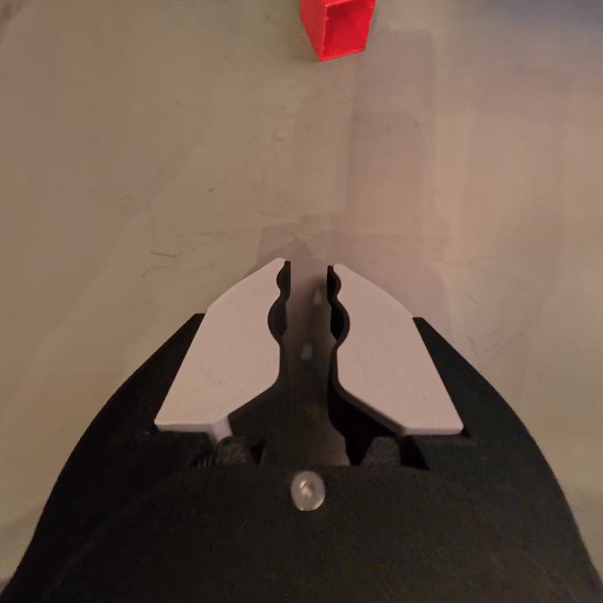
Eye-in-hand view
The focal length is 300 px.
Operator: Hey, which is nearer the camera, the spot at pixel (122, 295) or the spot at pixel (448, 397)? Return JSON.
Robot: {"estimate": "spot at pixel (448, 397)"}
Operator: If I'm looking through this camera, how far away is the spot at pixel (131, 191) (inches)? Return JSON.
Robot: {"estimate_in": 6.2}
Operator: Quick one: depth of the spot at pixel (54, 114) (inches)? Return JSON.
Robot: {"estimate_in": 6.5}
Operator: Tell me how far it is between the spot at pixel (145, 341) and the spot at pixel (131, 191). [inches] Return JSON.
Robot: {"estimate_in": 3.2}
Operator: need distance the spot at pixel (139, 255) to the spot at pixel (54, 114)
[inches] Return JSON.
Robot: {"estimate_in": 4.0}
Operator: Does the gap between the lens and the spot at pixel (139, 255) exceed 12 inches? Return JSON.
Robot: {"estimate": false}
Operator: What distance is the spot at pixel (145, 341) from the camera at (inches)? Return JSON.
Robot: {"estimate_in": 5.7}
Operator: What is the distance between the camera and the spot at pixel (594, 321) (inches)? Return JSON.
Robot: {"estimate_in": 6.0}
